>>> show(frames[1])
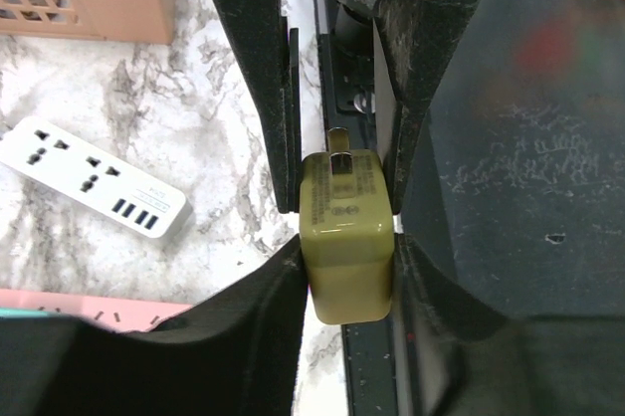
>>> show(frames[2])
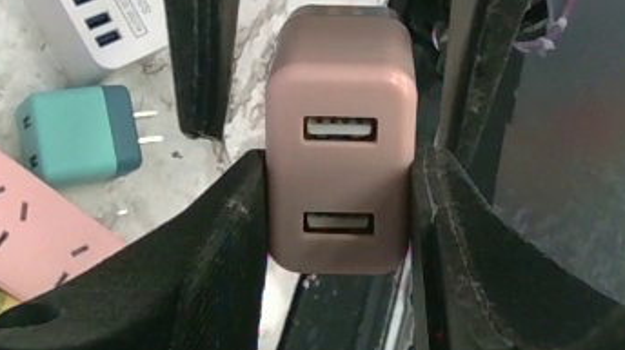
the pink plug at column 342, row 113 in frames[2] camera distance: 5.2 in
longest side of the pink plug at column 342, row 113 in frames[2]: 1.9 in
